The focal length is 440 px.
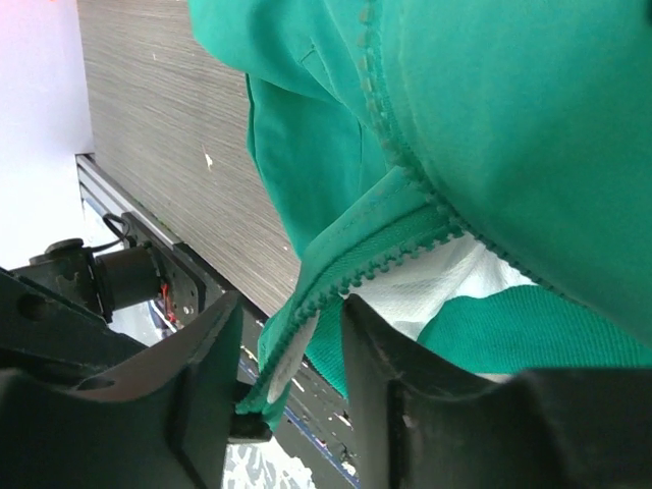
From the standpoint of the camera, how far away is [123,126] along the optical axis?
19.45 inches

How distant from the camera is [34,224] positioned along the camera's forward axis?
66.6 centimetres

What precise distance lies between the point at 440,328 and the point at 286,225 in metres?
0.096

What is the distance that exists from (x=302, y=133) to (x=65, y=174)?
0.598m

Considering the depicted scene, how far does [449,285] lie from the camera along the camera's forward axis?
7.43 inches

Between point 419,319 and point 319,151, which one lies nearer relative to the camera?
point 419,319

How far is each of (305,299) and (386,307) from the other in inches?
3.85

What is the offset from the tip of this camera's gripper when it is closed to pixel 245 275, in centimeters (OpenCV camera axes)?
(-5.5, 0.6, 21.5)

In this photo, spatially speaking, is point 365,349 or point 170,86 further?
point 170,86

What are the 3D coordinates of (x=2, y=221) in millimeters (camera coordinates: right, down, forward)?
(-489, -35, 632)

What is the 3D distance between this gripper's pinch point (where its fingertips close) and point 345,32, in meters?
0.097

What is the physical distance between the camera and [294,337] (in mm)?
116

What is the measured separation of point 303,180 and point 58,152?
1.923 feet

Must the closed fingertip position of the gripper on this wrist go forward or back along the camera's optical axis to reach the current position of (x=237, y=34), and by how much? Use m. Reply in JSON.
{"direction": "forward", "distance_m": 0.046}

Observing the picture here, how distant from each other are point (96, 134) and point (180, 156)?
25.4 cm

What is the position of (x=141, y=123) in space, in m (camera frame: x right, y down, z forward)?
(-0.196, -0.128, 0.455)

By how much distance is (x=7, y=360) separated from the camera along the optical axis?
110 mm

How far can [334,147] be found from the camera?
22.5cm

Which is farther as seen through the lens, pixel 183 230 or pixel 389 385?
pixel 183 230

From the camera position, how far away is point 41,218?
66.9 centimetres

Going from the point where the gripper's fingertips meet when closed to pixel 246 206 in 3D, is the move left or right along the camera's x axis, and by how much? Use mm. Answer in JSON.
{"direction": "left", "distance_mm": 50}

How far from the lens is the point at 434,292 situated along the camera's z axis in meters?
0.190

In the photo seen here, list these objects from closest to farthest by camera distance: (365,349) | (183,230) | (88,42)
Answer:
(365,349) → (183,230) → (88,42)

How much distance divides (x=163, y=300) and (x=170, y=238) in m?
0.072

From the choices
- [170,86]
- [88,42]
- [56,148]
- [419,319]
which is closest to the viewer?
[419,319]

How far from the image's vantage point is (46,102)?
613 mm

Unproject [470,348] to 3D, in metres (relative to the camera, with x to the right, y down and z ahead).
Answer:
(0.067, 0.049, 0.209)
